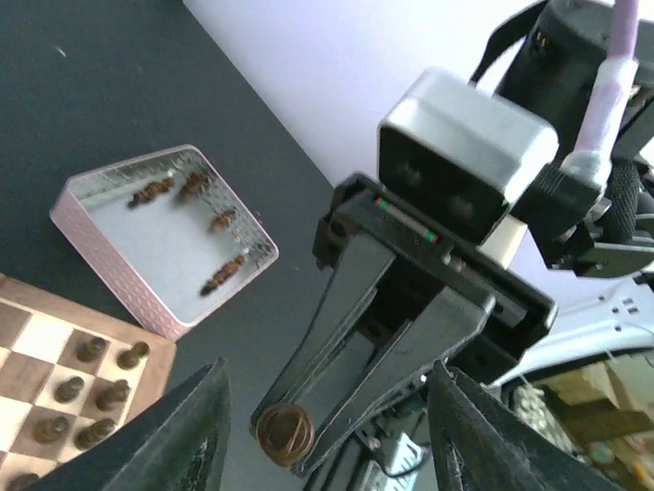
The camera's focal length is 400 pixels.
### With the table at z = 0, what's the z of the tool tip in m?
About 0.303m.

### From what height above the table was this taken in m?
About 0.373m.

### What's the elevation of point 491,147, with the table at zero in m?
About 0.355m.

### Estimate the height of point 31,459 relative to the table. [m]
About 0.023m.

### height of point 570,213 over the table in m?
About 0.360m.

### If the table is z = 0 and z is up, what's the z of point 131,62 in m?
About 0.000m.

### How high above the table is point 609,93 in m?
About 0.383m.

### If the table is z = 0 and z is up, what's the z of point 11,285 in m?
About 0.025m.

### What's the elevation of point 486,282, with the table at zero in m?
About 0.317m.

